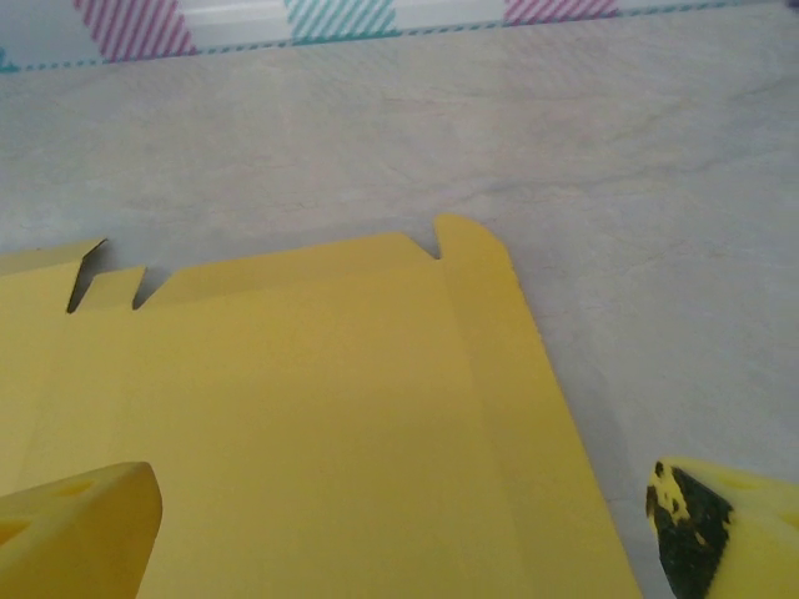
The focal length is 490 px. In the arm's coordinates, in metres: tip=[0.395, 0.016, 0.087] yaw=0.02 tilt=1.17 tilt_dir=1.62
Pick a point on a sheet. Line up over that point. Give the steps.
Sheet: pixel (287, 412)
Spot straight below the gripper: (421, 573)
Error right in the image ≈ -0.048 m
Error up in the image ≈ 0.056 m
Image right, in the arm's axes = (cos(yaw), sin(yaw)) = (cos(0.02), sin(0.02)) = (1.000, 0.020)
Image up, in the arm's axes = (-sin(yaw), cos(yaw)) = (-0.020, 1.000)
Move = error right × image right + error up × image up = -0.048 × (1.000, 0.020) + 0.056 × (-0.020, 1.000) = (-0.049, 0.055) m
Goal = tip + move = (0.395, 0.016) + (-0.049, 0.055) = (0.346, 0.071) m
Length of the move = √((-0.049)² + 0.055²) = 0.074 m
Lined up already (within 0.02 m)? 0.074 ≥ 0.02, so no
